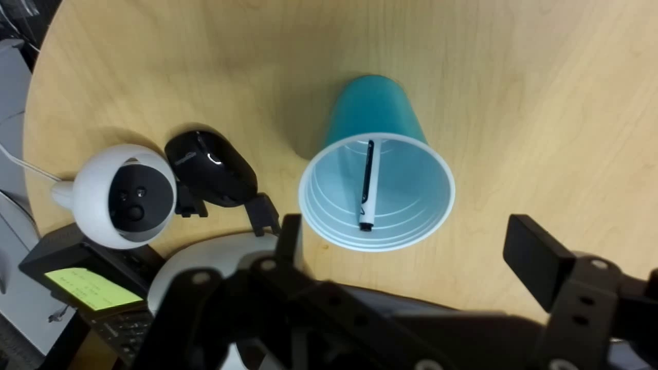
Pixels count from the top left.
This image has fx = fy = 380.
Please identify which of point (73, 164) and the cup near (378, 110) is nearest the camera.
cup near (378, 110)
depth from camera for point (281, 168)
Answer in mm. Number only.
369
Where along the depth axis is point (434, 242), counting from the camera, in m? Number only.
0.423
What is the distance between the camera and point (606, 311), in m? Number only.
0.089
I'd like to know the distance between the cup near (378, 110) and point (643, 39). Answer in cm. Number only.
21.1
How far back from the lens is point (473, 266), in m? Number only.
0.444
